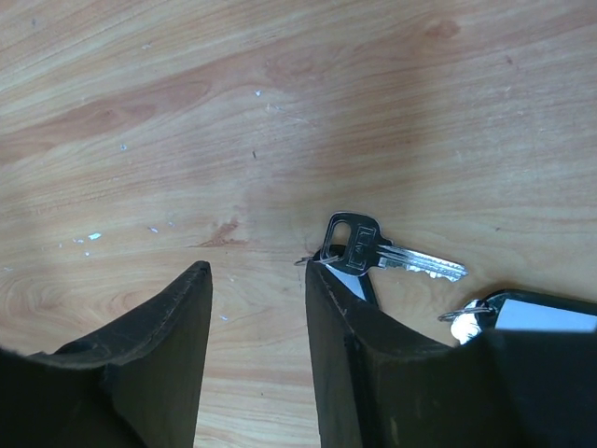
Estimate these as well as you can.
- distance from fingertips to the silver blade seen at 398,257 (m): 0.06
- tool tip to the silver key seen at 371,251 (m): 0.05
